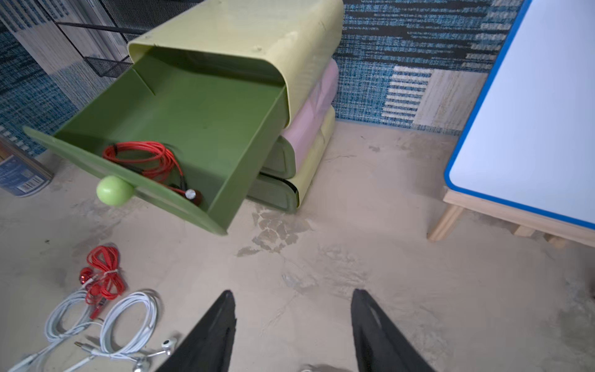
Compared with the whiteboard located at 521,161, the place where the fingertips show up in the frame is lower.
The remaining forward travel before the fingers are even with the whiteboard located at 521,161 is 0.145 m.
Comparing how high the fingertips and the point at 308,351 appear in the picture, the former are higher.
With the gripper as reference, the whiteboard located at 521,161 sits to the right.
